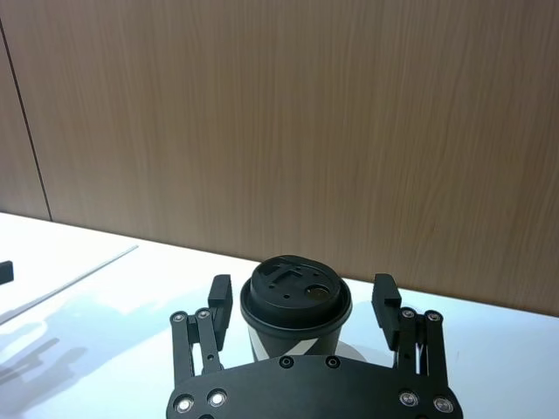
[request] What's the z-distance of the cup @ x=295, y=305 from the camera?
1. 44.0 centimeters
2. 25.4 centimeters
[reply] 2
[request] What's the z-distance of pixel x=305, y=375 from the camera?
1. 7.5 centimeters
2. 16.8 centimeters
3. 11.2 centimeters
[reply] 3
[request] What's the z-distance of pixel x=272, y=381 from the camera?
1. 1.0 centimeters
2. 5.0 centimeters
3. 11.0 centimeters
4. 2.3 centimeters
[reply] 3
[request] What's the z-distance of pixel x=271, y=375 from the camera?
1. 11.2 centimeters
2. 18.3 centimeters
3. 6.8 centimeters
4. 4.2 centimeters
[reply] 1
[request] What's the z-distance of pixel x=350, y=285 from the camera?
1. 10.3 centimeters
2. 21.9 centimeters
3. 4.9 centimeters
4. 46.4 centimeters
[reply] 4
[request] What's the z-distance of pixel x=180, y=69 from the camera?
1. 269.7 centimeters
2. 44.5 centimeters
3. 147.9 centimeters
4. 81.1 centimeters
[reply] 2
